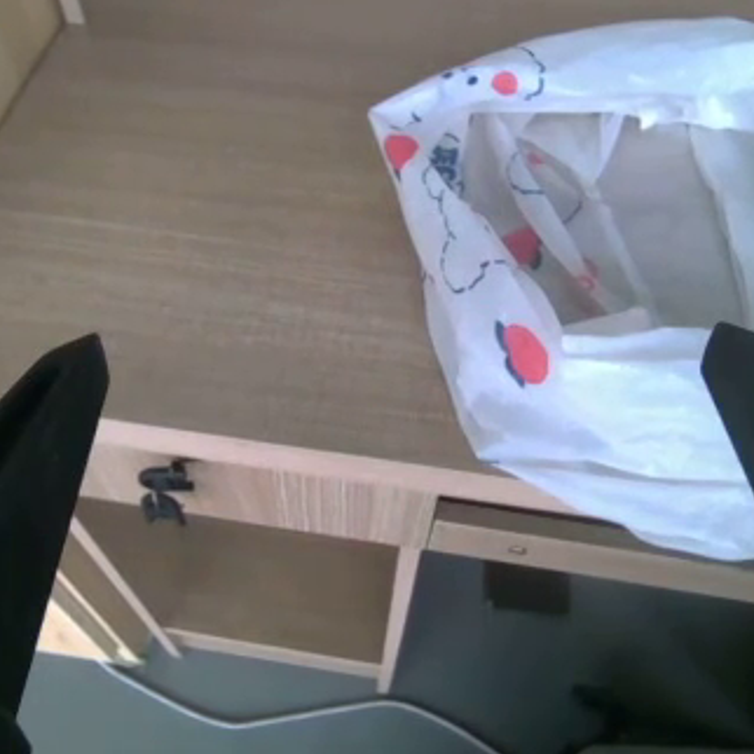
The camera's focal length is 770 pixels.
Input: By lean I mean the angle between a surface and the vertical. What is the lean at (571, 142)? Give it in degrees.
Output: 68
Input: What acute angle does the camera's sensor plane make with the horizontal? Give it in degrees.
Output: 34
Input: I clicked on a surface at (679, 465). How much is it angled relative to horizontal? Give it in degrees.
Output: 72
